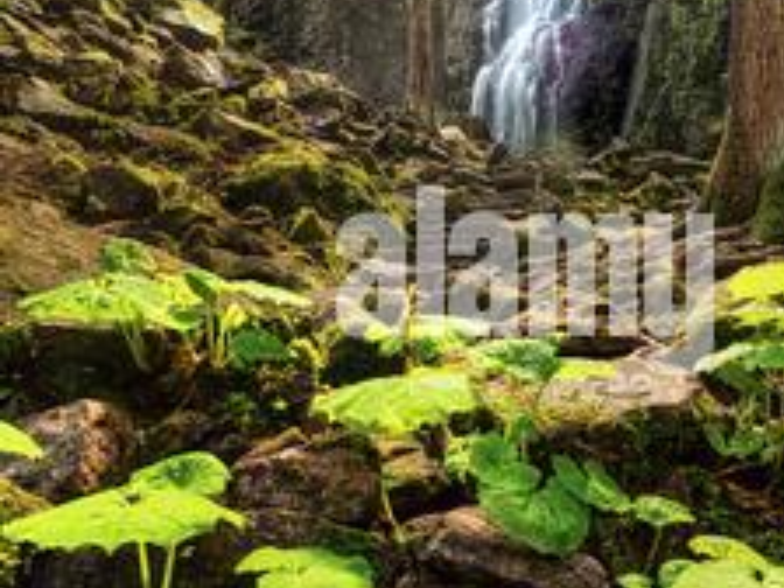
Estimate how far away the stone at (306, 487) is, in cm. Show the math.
Opposite edges: (232, 487), (378, 487)
Physical span ~ 33.3 cm
Apparent span = 378 - 232 = 146 px
Focal length ~ 1130 px
Depth = focal length * physical span / apparent span = 1130 * 33.3 / 146 = 257.7 cm
